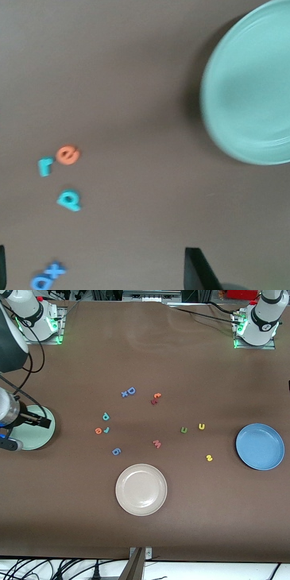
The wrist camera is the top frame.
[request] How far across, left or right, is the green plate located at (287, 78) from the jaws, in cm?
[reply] right: 22.0 cm
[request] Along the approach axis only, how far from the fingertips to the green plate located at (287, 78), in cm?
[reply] 22.2 cm
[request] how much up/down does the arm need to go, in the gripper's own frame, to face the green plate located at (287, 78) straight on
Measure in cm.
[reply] up: 11.3 cm
